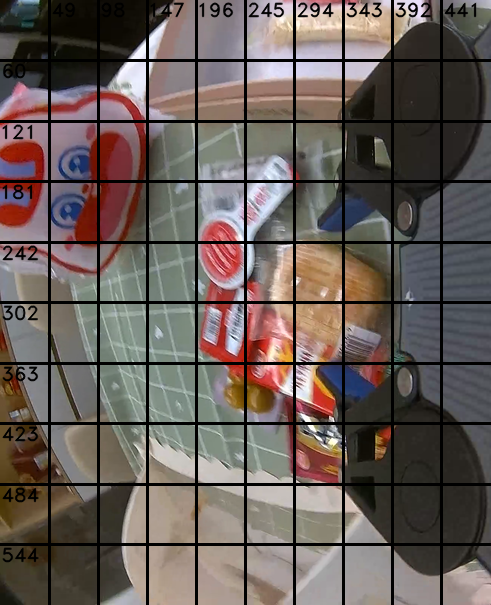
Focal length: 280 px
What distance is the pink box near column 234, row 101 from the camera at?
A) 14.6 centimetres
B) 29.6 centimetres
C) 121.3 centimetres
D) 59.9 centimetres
A
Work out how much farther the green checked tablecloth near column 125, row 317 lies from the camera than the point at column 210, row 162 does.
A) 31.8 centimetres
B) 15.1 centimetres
B
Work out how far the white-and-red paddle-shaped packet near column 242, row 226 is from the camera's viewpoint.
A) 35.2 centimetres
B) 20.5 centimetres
B
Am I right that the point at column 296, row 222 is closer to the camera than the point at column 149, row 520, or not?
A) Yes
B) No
A
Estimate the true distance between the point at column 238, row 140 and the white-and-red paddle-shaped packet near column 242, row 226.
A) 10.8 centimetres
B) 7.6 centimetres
B
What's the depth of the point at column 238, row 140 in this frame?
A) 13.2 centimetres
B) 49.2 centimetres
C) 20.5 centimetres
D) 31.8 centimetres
C
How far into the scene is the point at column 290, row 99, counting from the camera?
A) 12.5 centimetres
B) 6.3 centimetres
A
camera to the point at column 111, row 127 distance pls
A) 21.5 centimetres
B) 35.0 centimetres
A
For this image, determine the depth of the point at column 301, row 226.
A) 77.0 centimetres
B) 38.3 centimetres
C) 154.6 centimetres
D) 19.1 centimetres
D
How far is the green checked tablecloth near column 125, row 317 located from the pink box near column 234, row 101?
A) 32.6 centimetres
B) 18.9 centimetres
A
